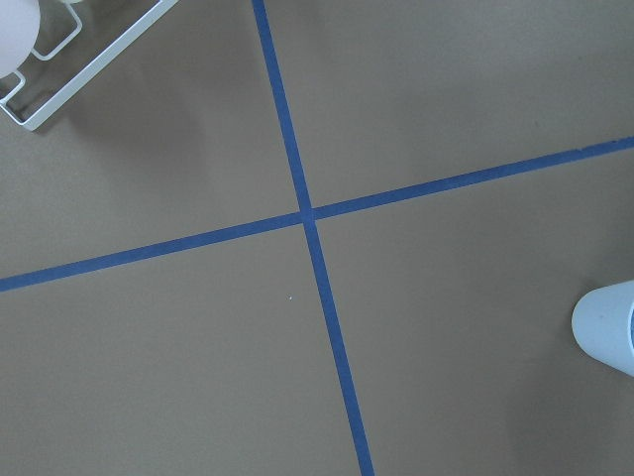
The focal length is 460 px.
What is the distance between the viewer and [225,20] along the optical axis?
1.282ft

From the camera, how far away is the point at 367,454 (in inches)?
14.14

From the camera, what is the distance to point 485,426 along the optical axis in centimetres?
36.2

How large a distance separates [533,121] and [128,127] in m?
0.34

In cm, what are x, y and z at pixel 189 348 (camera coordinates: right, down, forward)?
(-10.1, 8.5, 36.4)

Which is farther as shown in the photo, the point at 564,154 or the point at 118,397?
the point at 564,154

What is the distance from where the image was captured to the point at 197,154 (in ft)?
1.24

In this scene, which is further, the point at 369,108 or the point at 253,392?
the point at 369,108

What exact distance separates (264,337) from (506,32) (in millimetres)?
328

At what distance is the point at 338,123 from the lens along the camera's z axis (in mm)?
383

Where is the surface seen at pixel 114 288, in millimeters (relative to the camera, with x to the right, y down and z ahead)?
(-162, 38, 367)

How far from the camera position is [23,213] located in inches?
14.64

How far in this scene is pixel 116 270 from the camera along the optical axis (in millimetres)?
369

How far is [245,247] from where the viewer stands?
37.2 centimetres

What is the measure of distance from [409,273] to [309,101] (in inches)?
6.47

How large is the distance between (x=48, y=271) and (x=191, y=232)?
0.387ft

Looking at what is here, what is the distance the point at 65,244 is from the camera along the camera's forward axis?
0.37 metres

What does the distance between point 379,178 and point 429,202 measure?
4.5cm

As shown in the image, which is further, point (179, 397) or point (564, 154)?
point (564, 154)

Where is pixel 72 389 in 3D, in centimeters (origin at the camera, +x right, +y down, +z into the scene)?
(-19.1, 11.6, 36.0)

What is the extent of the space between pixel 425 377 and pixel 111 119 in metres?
0.33
